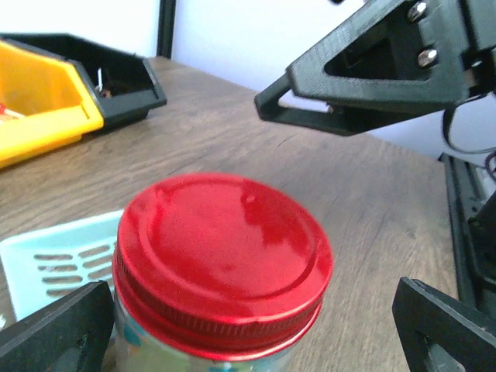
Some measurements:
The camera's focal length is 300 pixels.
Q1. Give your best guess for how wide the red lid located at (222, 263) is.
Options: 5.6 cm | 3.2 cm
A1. 5.6 cm

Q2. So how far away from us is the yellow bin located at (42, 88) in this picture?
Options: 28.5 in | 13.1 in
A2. 13.1 in

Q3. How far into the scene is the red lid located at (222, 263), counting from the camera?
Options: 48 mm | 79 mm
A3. 79 mm

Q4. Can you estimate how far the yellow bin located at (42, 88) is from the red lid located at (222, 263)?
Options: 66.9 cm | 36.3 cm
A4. 36.3 cm

